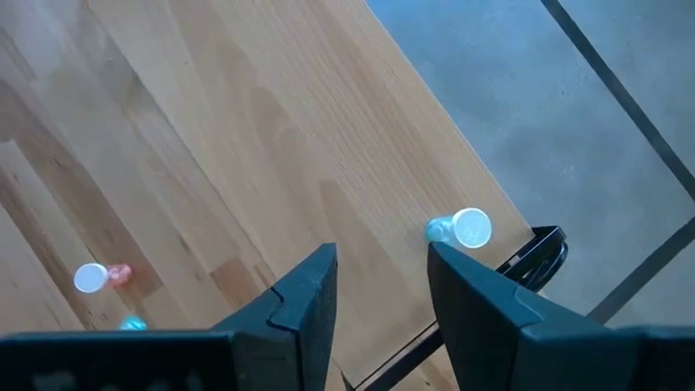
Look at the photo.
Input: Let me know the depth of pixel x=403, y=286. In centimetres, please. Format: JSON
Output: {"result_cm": 28}
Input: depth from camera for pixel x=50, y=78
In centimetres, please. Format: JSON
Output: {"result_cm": 40}
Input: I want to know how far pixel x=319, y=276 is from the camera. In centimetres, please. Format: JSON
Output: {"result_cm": 8}
